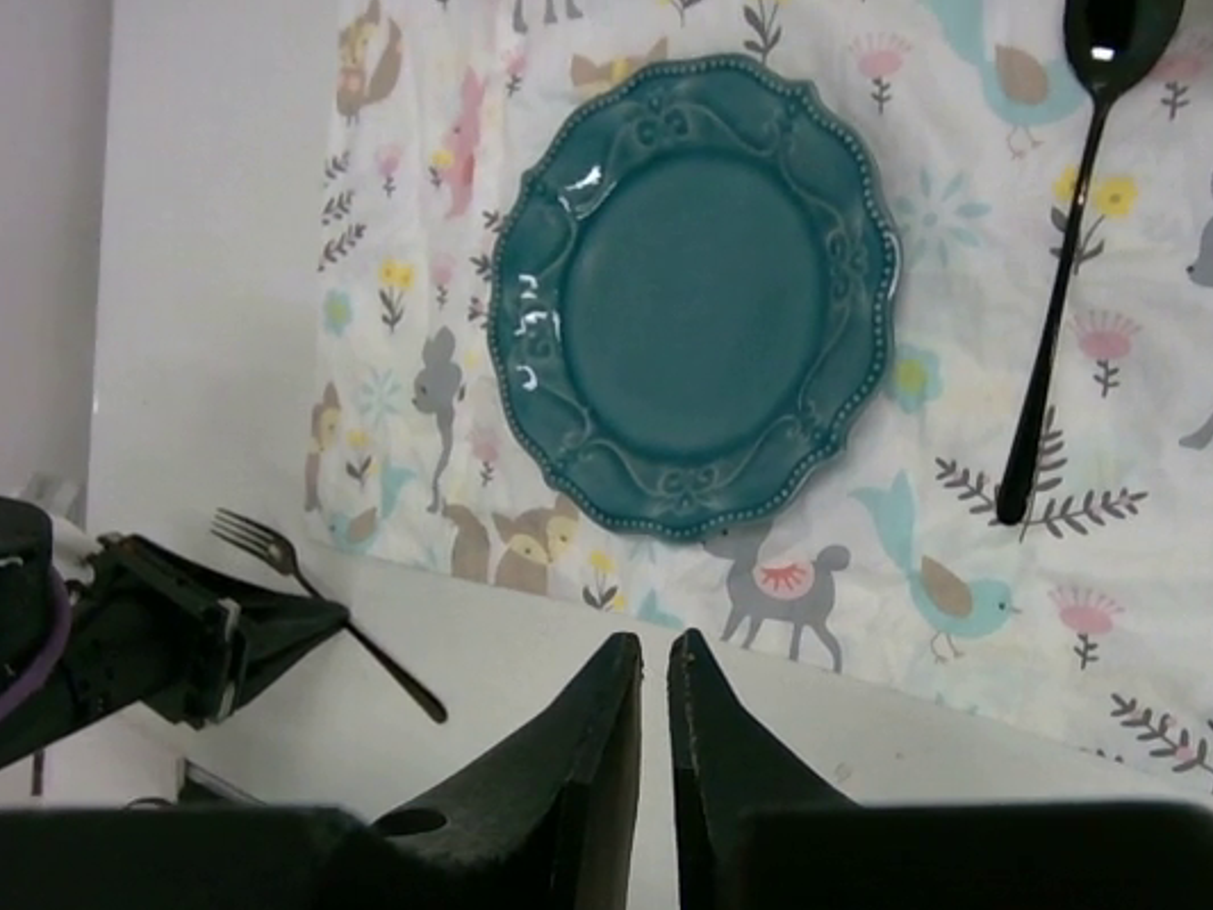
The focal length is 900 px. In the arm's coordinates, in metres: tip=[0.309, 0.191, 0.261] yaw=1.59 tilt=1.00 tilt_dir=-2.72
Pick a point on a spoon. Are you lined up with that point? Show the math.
Spoon: pixel (1120, 21)
Going straight down, the gripper lands at: (989, 582)
Offset right in the image ≈ 0.054 m
Offset up in the image ≈ 0.191 m
Image right, in the arm's axes = (cos(yaw), sin(yaw)) = (cos(1.59), sin(1.59)) = (-0.019, 1.000)
Image up, in the arm's axes = (-sin(yaw), cos(yaw)) = (-1.000, -0.019)
Move = offset right * image right + offset up * image up = 0.054 * (-0.019, 1.000) + 0.191 * (-1.000, -0.019) = (-0.192, 0.050) m
New position = tip + move = (0.309, 0.191) + (-0.192, 0.050) = (0.117, 0.241) m
Length of the move = sqrt((-0.192)^2 + 0.050^2) = 0.198 m
Lined up (within 0.02 m)? 0.198 >= 0.02, so no
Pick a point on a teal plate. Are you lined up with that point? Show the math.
Teal plate: pixel (699, 251)
Going straight down, the gripper lands at: (989, 582)
Offset right in the image ≈ -0.118 m
Offset up in the image ≈ 0.145 m
Image right, in the arm's axes = (cos(yaw), sin(yaw)) = (cos(1.59), sin(1.59)) = (-0.019, 1.000)
Image up, in the arm's axes = (-sin(yaw), cos(yaw)) = (-1.000, -0.019)
Move = offset right * image right + offset up * image up = -0.118 * (-0.019, 1.000) + 0.145 * (-1.000, -0.019) = (-0.143, -0.121) m
New position = tip + move = (0.309, 0.191) + (-0.143, -0.121) = (0.166, 0.070) m
Length of the move = sqrt((-0.143)^2 + (-0.121)^2) = 0.187 m
Lined up (within 0.02 m)? 0.187 >= 0.02, so no
